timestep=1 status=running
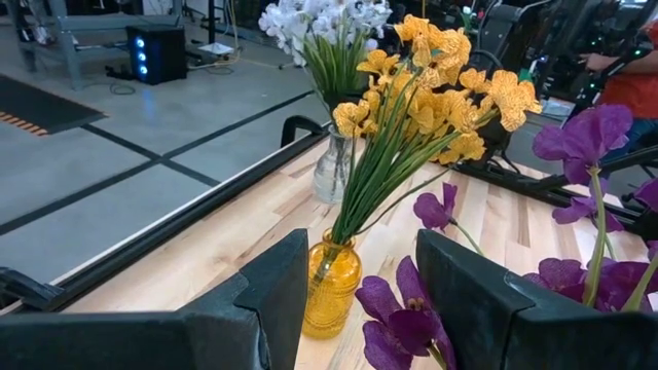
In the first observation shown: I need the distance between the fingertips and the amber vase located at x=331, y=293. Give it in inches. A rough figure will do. About 10 in.
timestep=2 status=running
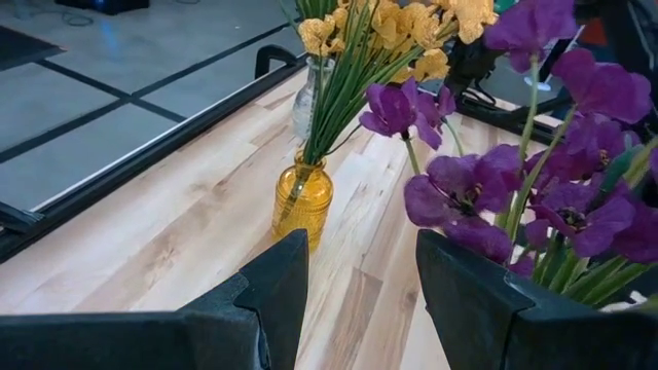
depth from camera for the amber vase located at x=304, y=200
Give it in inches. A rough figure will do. Its depth is about 14 in.
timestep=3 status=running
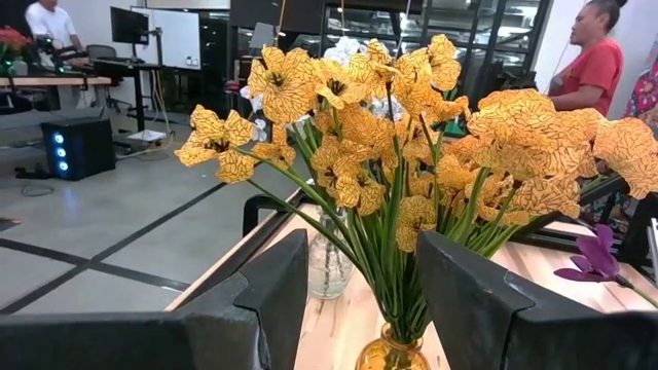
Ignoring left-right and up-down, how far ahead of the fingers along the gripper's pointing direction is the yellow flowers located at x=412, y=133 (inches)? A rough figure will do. About 3 in along the axis.
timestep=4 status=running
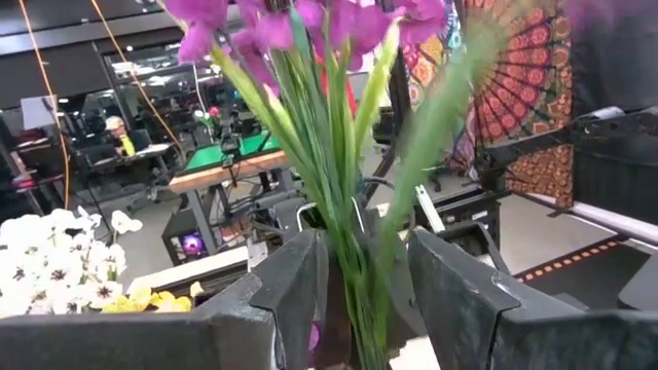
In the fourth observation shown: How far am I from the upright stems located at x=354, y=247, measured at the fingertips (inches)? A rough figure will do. roughly 1 in
